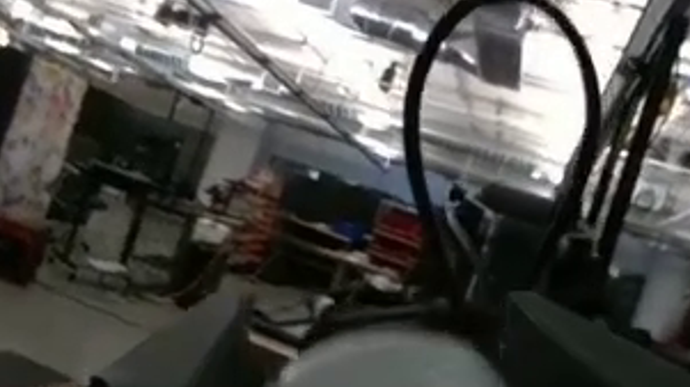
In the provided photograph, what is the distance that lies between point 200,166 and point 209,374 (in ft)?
18.148

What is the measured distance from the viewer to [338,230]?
5284mm

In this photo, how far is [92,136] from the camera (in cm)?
536.0

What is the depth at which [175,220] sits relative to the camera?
5.420 metres

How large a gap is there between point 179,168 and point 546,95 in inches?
104.39

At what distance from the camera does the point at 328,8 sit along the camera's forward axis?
4867 mm

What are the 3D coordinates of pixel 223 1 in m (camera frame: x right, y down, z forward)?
(-0.834, -1.312, 5.047)

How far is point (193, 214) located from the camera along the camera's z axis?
17.765 ft

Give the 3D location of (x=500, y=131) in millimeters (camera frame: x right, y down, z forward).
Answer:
(1062, -424, 5138)

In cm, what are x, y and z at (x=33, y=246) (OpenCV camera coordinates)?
(-203.6, 34.4, 476.5)

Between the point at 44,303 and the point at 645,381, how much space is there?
4.853 meters

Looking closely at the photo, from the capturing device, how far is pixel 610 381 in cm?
7.7

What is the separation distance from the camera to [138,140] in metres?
5.434

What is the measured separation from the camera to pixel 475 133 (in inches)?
202.57

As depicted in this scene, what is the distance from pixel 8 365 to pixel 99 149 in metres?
2.356

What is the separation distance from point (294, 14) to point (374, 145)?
1106 millimetres

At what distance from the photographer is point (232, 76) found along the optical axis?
18.093ft
